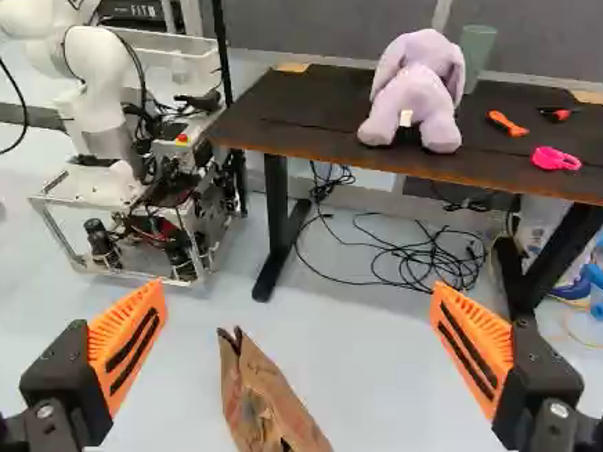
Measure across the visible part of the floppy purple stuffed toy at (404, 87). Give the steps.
True size ≈ 21.3 cm
Edge pixels: (373, 84), (462, 93)
Size in pixels = √((462 − 373)² + (93 − 84)²) = 89 px
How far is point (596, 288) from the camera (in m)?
1.228
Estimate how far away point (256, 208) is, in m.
1.576
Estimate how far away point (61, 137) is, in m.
2.101
